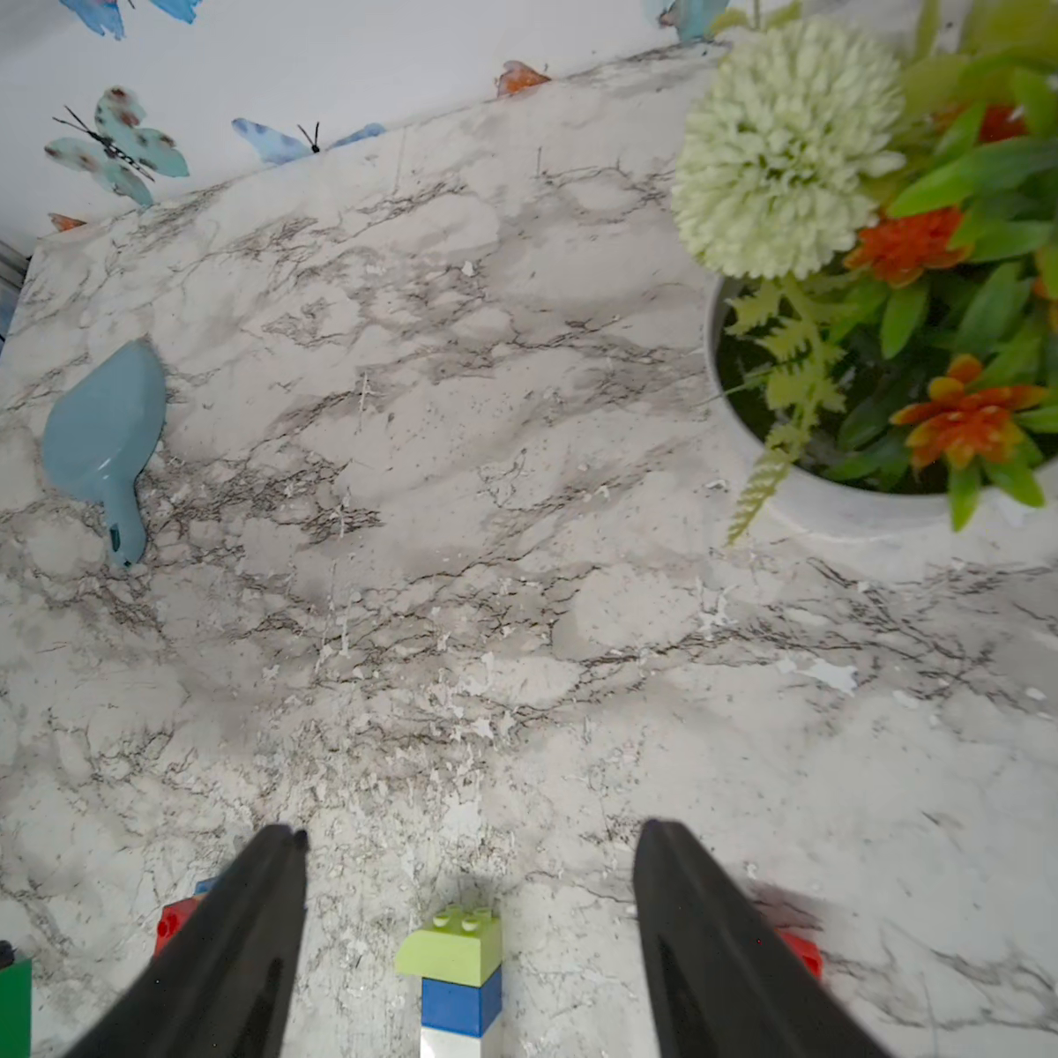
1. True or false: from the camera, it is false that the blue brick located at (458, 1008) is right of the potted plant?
True
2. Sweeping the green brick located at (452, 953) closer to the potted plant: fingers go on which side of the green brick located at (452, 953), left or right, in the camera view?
Left
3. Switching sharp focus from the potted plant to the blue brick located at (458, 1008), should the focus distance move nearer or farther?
Farther
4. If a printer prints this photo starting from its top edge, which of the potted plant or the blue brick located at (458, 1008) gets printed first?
The potted plant
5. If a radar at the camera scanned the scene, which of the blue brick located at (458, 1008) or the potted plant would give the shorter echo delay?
The potted plant
